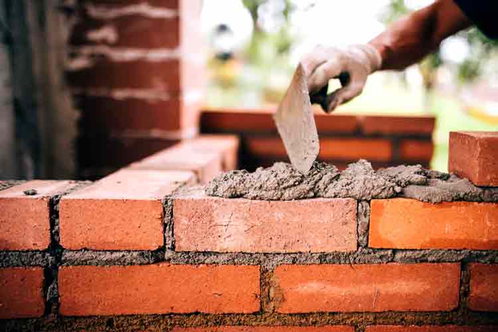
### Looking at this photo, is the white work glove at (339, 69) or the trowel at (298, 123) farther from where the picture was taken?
white work glove

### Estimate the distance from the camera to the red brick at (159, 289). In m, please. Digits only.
0.707

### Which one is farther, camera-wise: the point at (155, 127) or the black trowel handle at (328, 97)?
point at (155, 127)

